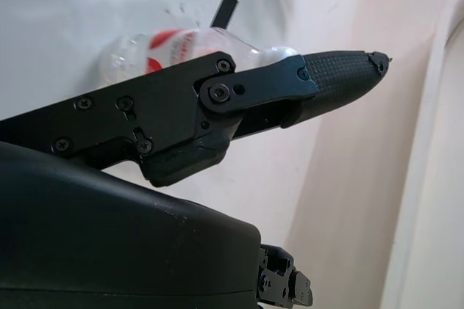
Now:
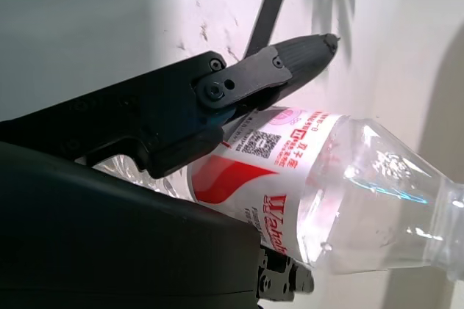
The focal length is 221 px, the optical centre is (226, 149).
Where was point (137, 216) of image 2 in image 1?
on the gripper
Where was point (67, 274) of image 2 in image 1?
on the gripper
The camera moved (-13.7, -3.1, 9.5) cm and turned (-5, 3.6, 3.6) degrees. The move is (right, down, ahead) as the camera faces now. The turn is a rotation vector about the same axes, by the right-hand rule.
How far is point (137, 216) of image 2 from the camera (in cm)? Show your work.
In image 1: it moves with the camera, so can't triangulate
Depth ≈ 5.3 cm
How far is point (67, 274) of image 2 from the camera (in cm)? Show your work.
In image 1: it moves with the camera, so can't triangulate
Depth ≈ 4.4 cm
